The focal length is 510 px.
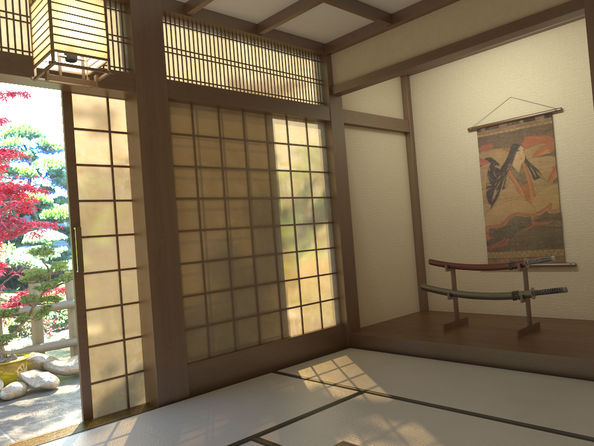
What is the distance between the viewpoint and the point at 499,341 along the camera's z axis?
421 centimetres

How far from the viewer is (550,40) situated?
4919 millimetres

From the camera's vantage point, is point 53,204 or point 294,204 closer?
point 294,204

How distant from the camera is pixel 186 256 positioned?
13.0ft

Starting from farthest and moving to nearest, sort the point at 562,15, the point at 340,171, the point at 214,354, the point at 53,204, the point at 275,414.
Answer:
1. the point at 53,204
2. the point at 340,171
3. the point at 214,354
4. the point at 562,15
5. the point at 275,414

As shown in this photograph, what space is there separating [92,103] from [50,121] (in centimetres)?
648

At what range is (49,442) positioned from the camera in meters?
3.07

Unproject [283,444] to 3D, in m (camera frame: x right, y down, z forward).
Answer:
(-0.07, 1.19, 2.77)

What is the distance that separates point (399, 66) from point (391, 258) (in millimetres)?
2142

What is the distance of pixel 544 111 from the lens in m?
4.94

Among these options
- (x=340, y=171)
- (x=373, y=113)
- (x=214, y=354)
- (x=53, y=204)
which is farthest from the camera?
(x=53, y=204)

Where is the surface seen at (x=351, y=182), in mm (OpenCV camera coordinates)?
(569, -424, 5336)

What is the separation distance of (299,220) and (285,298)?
74 cm

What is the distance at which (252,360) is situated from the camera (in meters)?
4.26

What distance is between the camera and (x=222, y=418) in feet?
10.7

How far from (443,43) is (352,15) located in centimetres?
83

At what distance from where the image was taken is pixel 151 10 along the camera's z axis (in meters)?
3.80

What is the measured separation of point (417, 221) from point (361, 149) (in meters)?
1.16

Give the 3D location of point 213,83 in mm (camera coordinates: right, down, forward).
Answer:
(-686, -1151, 4242)

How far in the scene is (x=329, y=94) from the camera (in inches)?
200

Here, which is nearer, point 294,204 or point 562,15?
point 562,15

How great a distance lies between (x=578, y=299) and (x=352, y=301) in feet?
6.93
